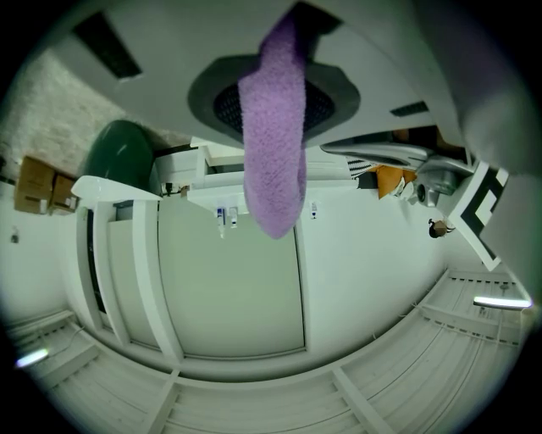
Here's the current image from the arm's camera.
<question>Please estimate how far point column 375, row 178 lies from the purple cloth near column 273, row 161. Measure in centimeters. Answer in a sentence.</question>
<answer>The estimated distance from the purple cloth near column 273, row 161 to point column 375, row 178 is 174.2 cm.</answer>
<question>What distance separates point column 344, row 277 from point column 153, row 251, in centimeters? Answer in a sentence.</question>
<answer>Between point column 344, row 277 and point column 153, row 251, the distance is 204.1 cm.</answer>
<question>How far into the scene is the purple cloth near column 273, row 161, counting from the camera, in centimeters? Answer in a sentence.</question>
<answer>The distance between the lens and the purple cloth near column 273, row 161 is 7.4 cm.</answer>
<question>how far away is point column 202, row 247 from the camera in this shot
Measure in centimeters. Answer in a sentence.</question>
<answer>Judging by eye, point column 202, row 247 is 121.5 cm from the camera.</answer>
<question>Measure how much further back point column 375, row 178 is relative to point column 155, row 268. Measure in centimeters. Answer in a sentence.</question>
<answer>Relative to the camera, point column 375, row 178 is deeper than point column 155, row 268 by 16.7 cm.</answer>
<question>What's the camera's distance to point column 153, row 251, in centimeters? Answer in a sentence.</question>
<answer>The camera is separated from point column 153, row 251 by 108.2 cm.</answer>
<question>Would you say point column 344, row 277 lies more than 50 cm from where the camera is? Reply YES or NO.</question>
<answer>YES.</answer>
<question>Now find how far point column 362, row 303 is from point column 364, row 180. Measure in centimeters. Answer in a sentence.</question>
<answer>Going straight from point column 364, row 180 to point column 362, row 303 covers 141.2 cm.</answer>
